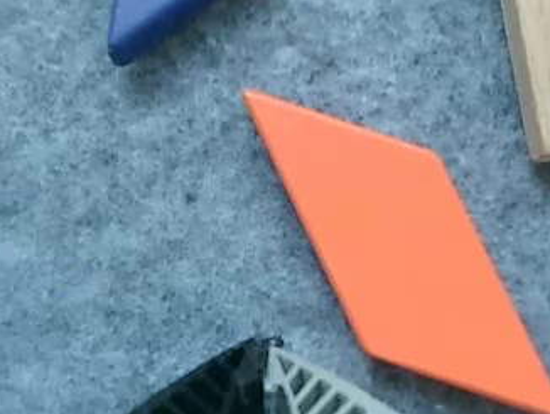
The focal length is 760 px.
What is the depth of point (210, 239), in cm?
13.3
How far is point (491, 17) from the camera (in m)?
0.13
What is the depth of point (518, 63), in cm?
12.8
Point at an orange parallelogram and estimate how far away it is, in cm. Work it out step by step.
Location: (405, 261)
Opposite edges: (335, 289), (471, 222)
Size in the image = √((471 − 335)² + (289 − 222)²) = 152 px
Actual size ≈ 2.4 cm
Depth = focal length × actual size ÷ size in the image = 760 × 2.4 ÷ 152 = 12.0 cm
